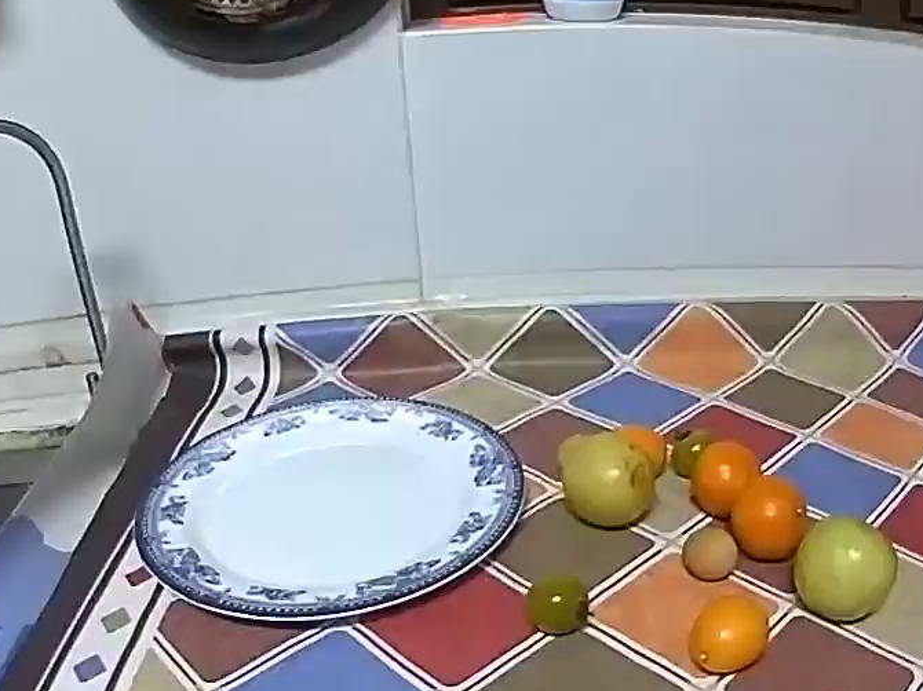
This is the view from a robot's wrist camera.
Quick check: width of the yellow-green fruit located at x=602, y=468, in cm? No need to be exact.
5 cm
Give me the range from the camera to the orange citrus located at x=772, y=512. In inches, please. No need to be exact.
16 in
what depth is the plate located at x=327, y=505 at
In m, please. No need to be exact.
0.49 m
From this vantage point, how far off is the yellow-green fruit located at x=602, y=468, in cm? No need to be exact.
43 cm
